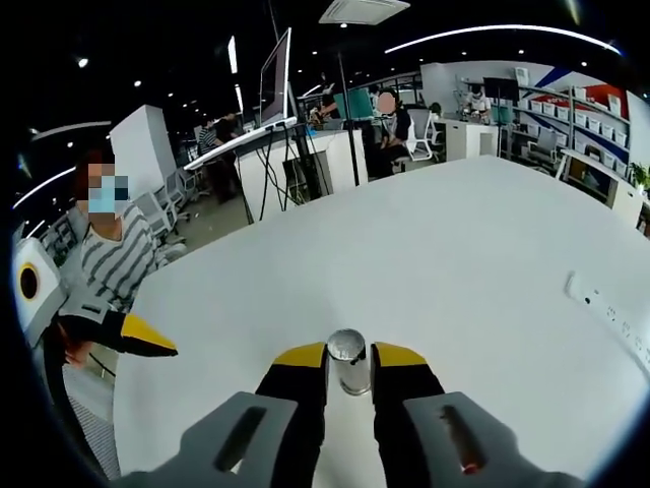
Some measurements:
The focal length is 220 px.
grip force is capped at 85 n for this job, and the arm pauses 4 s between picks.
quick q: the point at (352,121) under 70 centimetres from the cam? No
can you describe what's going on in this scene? a gripper is holding a small silvery cylinder over a large table in an open office or workshop. someone in a striped top and a face mask is on the left beside another gripper, and more people are around desks in the background. there are shelves with bins along the far right wall.
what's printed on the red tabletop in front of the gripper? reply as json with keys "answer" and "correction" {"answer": null, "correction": "the tabletop is white, not red, and no print is visible on it in front of the gripper"}
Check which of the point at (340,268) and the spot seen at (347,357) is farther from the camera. point at (340,268)
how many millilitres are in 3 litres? there are 3000 millilitres in 3 litres.
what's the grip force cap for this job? 85 n
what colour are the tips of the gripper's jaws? the tips of the jaws are yellow on top with black below.
